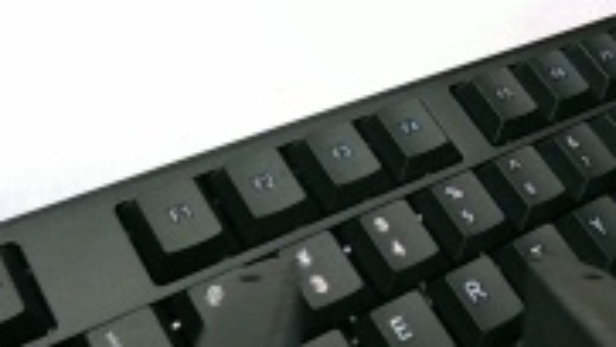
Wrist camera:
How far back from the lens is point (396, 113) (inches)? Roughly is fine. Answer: 7 inches
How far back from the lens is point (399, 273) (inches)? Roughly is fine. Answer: 6 inches
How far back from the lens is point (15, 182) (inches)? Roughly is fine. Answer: 6 inches
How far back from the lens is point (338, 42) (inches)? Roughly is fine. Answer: 8 inches
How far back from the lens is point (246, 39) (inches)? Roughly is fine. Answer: 8 inches
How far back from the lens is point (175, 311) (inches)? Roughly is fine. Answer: 5 inches
